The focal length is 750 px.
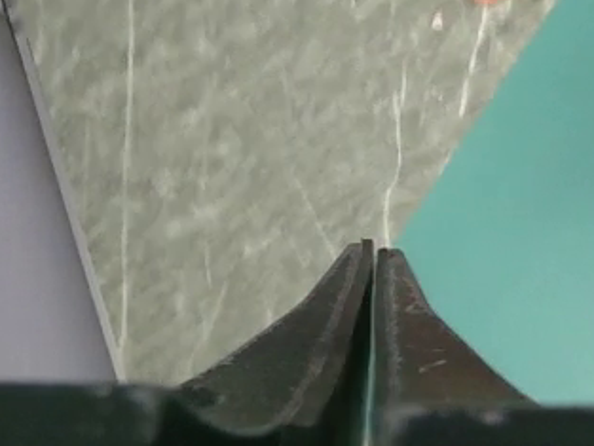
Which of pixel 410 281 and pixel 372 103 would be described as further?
pixel 372 103

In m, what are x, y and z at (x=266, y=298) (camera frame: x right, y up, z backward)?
(-0.019, -0.052, -0.526)

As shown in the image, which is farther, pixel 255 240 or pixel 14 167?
pixel 14 167

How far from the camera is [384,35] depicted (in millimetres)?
502

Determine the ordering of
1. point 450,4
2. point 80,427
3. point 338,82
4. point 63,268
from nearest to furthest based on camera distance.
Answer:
1. point 80,427
2. point 450,4
3. point 338,82
4. point 63,268

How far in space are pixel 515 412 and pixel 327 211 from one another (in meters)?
0.477

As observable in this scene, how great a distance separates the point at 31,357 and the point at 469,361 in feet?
1.726

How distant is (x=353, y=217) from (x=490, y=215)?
9.4 cm

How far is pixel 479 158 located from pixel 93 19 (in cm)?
36.0

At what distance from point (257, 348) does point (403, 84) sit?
0.419 metres

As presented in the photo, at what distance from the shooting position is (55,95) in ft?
2.129

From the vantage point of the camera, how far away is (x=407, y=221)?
48.0cm

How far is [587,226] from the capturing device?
42.2 centimetres

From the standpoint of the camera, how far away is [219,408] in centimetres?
7.4

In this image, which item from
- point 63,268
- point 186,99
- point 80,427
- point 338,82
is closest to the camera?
point 80,427

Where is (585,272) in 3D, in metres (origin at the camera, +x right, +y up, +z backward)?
(0.169, -0.029, -0.421)

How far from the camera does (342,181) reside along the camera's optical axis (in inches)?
19.93

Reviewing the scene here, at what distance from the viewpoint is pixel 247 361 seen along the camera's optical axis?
9.0 cm

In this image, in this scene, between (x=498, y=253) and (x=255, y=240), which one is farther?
(x=255, y=240)

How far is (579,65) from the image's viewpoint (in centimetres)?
43.3

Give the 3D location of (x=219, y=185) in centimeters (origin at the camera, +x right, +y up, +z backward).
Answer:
(-5.5, 2.8, -55.6)

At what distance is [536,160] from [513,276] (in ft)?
0.237

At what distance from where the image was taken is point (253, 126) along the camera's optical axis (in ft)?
1.796
